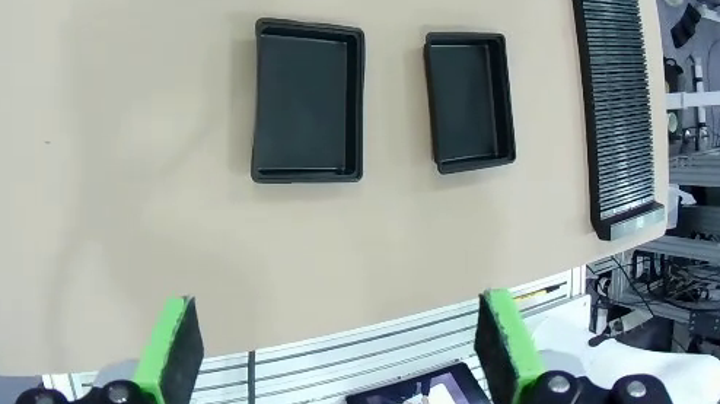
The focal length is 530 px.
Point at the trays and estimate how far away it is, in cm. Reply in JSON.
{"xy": [309, 99], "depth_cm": 64.5}
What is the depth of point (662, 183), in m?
0.94
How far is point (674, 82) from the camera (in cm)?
218.5
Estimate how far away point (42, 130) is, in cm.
52.2
